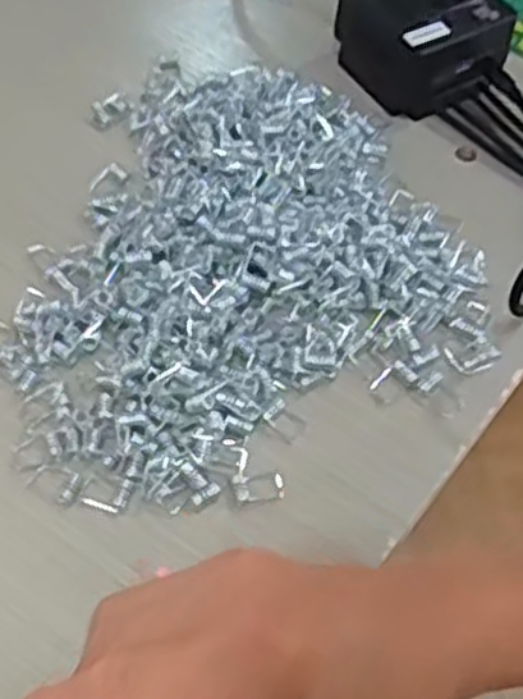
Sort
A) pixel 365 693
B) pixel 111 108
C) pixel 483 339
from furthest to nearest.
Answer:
pixel 111 108 → pixel 483 339 → pixel 365 693

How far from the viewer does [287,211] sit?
1.548ft

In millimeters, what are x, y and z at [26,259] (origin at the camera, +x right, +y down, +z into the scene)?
(-121, -45, 469)

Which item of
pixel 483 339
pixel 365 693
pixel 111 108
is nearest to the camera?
pixel 365 693

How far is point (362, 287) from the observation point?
17.92 inches

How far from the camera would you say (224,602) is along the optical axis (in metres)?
0.260

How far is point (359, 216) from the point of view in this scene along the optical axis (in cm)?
48.1

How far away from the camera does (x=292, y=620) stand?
0.849 ft

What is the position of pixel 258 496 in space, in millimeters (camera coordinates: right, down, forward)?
(-1, 64, 397)

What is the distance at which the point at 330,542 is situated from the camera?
1.277 feet

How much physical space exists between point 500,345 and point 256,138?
6.69 inches

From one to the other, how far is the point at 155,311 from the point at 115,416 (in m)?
0.058

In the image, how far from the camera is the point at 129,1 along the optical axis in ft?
1.945

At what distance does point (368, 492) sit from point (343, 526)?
0.067ft

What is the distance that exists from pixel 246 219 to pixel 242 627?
0.257 metres

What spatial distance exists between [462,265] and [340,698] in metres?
0.261

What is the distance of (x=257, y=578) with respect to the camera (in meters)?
0.269

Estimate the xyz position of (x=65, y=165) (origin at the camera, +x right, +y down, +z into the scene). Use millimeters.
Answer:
(-107, -99, 508)

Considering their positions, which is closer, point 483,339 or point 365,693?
point 365,693

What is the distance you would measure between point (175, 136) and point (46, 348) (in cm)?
14.9

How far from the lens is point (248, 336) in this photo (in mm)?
438
